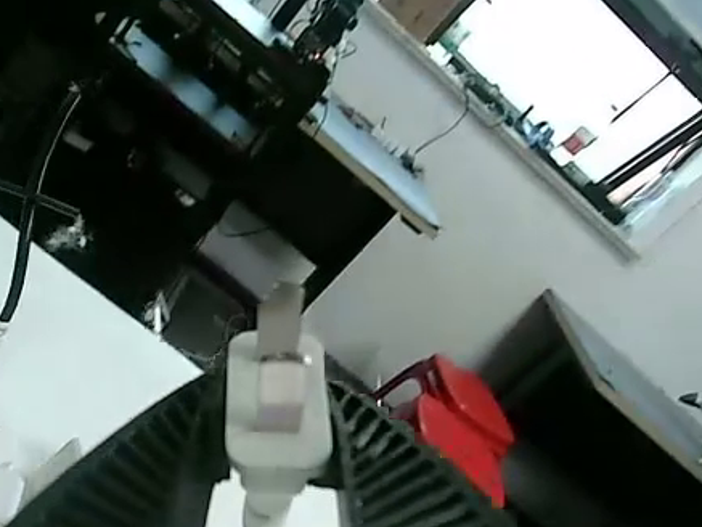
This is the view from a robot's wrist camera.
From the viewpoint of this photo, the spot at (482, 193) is one hundred ninety-six centimetres away.
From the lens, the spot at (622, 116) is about one hundred ninety-seven centimetres away.
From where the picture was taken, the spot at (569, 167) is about two hundred one centimetres away.
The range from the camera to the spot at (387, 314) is two hundred two centimetres.
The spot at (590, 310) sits one hundred ninety-nine centimetres from the camera.
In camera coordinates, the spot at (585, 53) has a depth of one hundred ninety-seven centimetres.
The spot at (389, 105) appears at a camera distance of one hundred ninety-four centimetres.
